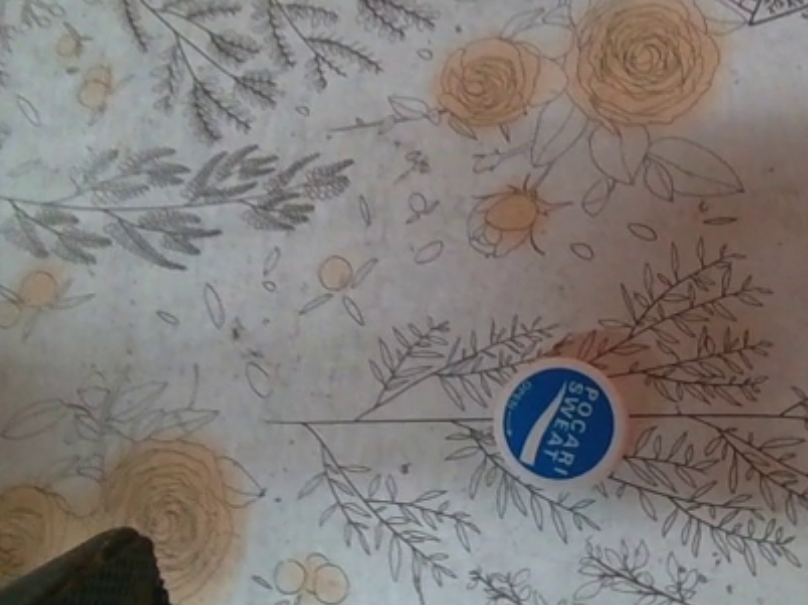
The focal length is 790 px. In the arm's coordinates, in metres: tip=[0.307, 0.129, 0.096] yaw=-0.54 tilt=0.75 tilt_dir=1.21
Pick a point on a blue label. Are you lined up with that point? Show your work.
Blue label: pixel (559, 419)
Spot straight below the gripper: (575, 540)
Offset right in the picture ≈ -0.001 m
Offset up in the picture ≈ 0.026 m
Picture right, in the arm's axes = (cos(yaw), sin(yaw)) = (cos(-0.54), sin(-0.54)) = (0.858, -0.514)
Picture up, in the arm's axes = (-sin(yaw), cos(yaw)) = (0.514, 0.858)
Move = offset right × picture right + offset up × picture up = -0.001 × (0.858, -0.514) + 0.026 × (0.514, 0.858) = (0.013, 0.023) m
Goal = tip + move = (0.307, 0.129) + (0.013, 0.023) = (0.320, 0.152) m
Length of the move = √(0.013² + 0.023²) = 0.026 m
Lined up (within 0.02 m)? 0.026 ≥ 0.02, so no
